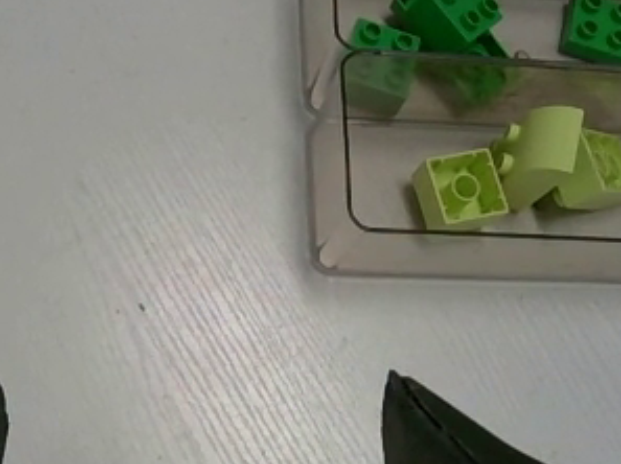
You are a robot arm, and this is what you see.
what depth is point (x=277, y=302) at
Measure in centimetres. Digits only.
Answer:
36.7
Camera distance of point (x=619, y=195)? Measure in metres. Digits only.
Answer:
0.401
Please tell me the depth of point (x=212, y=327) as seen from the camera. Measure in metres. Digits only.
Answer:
0.356
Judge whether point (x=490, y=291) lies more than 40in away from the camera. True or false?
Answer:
False
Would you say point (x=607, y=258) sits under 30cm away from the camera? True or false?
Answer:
False
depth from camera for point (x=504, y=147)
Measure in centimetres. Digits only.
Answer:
39.0
